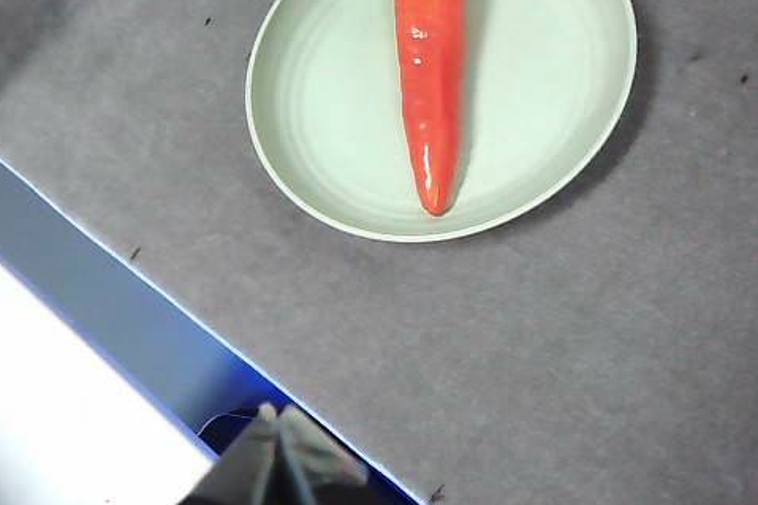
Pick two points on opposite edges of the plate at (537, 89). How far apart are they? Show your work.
True span ≈ 20.0 cm
Edges: (245, 99), (634, 60)
Apparent span = √((634 - 245)² + (99 - 60)²) = 391 px
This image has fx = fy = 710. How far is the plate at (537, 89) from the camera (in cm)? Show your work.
Depth = focal length · true span / apparent span = 710 · 20.0 / 391 = 36.3 cm
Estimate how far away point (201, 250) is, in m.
0.412
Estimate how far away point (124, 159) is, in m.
0.448
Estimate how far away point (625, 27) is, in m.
0.343
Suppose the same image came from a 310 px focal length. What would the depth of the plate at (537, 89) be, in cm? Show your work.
Depth = focal length · true span / apparent span = 310 · 20.0 / 391 = 15.9 cm
